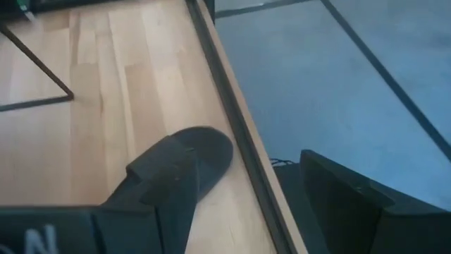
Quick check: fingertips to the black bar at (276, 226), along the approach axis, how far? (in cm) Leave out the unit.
13.5
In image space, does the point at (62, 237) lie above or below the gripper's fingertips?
Below.
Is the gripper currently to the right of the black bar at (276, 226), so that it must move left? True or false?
False.
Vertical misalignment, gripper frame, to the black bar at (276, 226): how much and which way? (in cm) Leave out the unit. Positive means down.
+16.7
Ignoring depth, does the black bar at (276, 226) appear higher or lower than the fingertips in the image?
Lower.
